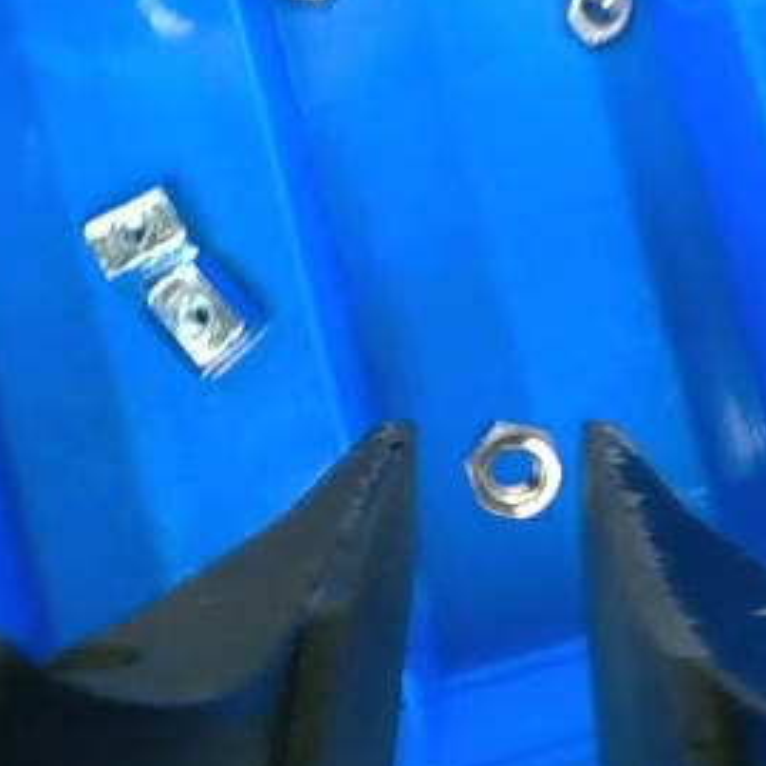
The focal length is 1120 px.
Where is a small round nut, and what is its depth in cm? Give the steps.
Location: (502, 496)
Edges: (513, 425), (513, 516)
Size in pixels = 516 − 425 = 91 px
Actual size ≈ 1.9 cm
Depth = focal length × actual size ÷ size in pixels = 1120 × 1.9 ÷ 91 = 23.4 cm
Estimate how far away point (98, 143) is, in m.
0.241
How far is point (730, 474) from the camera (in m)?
0.237
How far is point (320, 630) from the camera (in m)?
0.080
